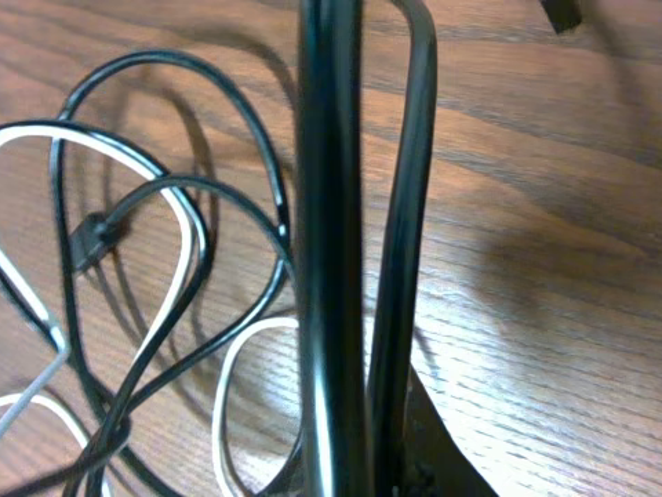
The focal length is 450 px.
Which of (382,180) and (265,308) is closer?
(382,180)

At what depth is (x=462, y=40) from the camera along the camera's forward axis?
0.419 feet

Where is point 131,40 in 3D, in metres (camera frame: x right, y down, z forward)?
(-0.080, -0.084, 0.185)

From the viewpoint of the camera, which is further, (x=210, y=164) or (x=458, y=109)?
(x=210, y=164)

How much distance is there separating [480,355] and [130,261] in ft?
0.471

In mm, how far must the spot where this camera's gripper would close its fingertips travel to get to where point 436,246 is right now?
58

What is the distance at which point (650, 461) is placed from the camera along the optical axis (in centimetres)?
11.1

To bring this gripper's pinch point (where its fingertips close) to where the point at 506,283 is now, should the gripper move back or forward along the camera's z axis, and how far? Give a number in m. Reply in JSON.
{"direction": "forward", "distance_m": 0.031}

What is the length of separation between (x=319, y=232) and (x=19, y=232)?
22.8 centimetres

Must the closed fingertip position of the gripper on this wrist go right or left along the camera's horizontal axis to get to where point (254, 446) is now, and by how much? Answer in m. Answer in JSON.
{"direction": "left", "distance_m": 0.036}

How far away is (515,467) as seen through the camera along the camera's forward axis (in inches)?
4.99

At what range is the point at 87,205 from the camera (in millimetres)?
201

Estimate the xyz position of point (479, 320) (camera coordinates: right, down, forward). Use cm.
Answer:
(4.4, 2.1, 12.9)

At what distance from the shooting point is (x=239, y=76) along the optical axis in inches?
6.42

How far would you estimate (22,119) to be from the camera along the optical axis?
21.8 cm

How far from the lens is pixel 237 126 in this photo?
0.539ft

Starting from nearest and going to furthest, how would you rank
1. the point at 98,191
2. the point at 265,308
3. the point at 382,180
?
the point at 382,180
the point at 265,308
the point at 98,191

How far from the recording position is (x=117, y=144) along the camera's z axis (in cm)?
18.5

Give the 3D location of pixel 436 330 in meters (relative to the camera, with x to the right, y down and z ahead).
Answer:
(0.033, 0.025, 0.135)

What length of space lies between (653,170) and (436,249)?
0.199 ft

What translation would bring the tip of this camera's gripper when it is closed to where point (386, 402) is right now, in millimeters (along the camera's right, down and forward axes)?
(2, -9, -22)

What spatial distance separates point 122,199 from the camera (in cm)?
18.9

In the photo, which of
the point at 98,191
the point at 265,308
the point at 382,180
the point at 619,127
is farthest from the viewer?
the point at 98,191

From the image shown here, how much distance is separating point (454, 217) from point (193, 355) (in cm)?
11.3

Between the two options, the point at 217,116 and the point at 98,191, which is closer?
the point at 217,116

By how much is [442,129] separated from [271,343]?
0.094 metres

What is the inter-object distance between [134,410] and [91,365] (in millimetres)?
30
